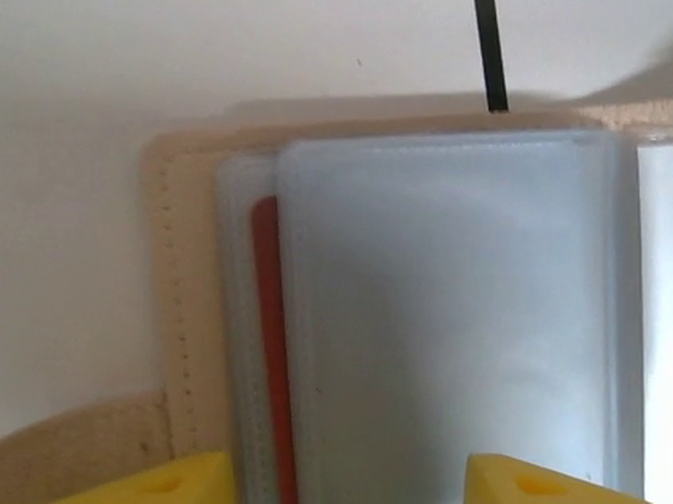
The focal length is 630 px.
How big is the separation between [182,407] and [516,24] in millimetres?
87

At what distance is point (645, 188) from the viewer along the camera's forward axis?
11.1 cm

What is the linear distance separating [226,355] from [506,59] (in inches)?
2.77

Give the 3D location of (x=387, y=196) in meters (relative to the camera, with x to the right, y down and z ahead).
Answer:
(0.008, -0.009, 0.101)

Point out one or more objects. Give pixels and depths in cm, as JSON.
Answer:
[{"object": "red credit card", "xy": [280, 393], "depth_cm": 10.0}]

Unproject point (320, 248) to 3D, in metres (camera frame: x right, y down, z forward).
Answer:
(-0.002, 0.000, 0.100)

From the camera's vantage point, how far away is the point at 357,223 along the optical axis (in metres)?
0.100

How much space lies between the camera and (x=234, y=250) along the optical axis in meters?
0.098

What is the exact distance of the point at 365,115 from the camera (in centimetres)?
10.6

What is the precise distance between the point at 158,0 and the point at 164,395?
0.062 meters

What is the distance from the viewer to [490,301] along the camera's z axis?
10.6cm

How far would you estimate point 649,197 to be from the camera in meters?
0.111

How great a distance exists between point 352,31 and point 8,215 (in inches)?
2.41

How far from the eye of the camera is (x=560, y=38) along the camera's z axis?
0.113m

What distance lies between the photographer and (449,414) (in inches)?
4.21
